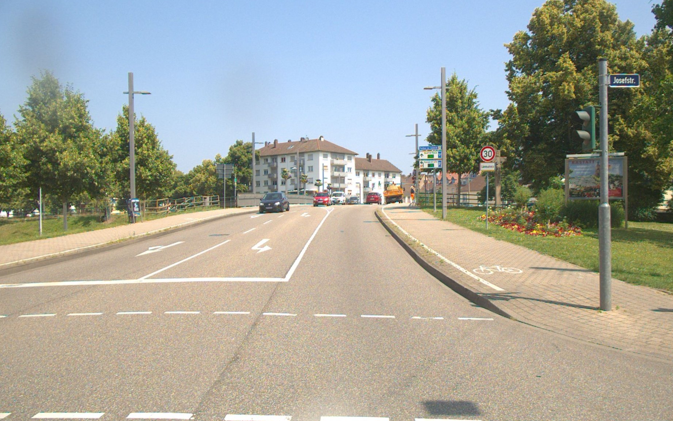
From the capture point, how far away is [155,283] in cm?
1183

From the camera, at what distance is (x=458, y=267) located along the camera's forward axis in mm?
13316

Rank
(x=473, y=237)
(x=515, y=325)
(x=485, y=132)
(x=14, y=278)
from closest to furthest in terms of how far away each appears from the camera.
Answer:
(x=515, y=325)
(x=14, y=278)
(x=473, y=237)
(x=485, y=132)

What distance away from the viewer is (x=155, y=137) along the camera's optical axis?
38710 millimetres

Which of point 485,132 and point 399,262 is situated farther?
point 485,132

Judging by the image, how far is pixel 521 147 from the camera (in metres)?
42.1

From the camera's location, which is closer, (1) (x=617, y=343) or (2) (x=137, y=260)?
(1) (x=617, y=343)

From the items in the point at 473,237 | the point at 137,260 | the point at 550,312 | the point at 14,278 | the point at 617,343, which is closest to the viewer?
the point at 617,343

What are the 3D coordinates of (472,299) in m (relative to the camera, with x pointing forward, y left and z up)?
(10.10, -2.33, -1.46)

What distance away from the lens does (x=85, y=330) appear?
767 cm

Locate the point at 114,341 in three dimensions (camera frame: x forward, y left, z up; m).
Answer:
(7.00, 2.61, -1.47)

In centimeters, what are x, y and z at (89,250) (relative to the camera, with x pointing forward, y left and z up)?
(1895, 787, -122)

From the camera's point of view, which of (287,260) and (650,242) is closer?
(287,260)

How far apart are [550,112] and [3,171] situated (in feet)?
108

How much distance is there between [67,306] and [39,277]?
16.3 feet

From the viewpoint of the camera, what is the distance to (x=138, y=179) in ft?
123

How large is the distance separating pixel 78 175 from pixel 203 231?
7062 millimetres

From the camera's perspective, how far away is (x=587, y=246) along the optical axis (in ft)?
59.1

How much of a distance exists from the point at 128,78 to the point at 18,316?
2440cm

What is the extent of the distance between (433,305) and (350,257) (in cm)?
680

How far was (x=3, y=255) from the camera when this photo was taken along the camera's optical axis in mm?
17260

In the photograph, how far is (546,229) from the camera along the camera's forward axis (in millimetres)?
22219

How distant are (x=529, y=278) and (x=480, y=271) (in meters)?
1.28
